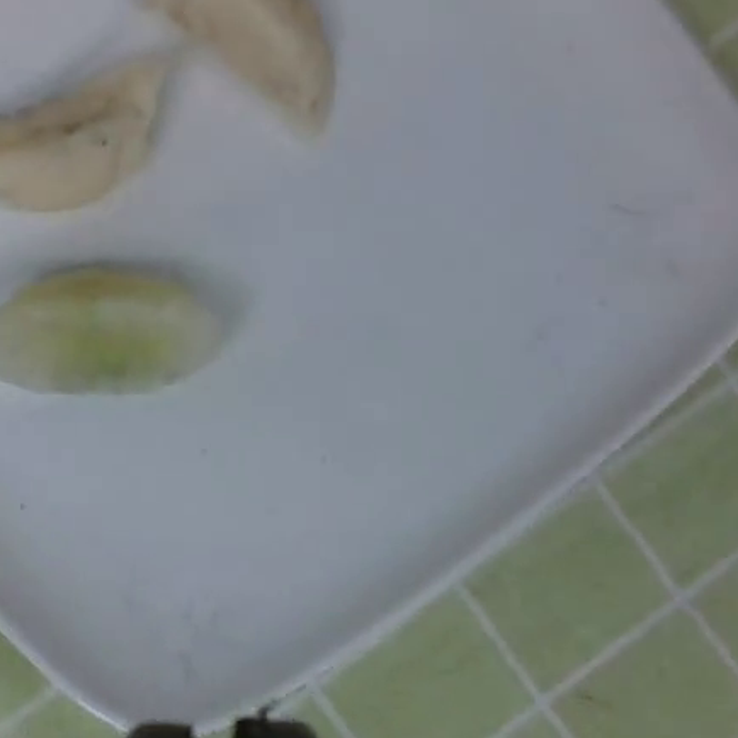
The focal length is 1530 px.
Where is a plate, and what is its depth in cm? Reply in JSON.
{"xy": [482, 267], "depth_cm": 41.1}
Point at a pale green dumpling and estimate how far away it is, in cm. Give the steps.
Pixel: (104, 330)
Edges: (98, 267), (98, 391)
Span in pixels = 391 - 267 = 124 px
Real span ~ 3.1 cm
Distance = focal length * real span / span in pixels = 1530 * 3.1 / 124 = 38.2 cm
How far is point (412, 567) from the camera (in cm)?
39.5
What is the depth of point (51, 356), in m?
0.38
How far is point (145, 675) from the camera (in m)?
0.38
